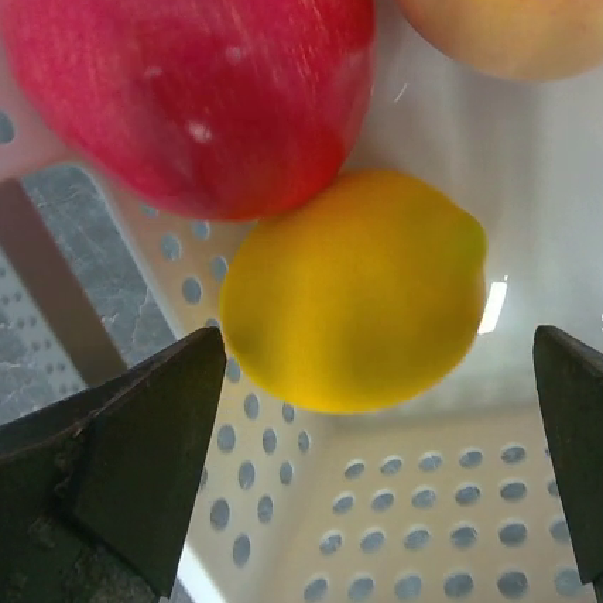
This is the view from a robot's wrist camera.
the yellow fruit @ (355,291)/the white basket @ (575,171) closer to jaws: The yellow fruit.
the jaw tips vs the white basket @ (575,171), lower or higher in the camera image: Lower.
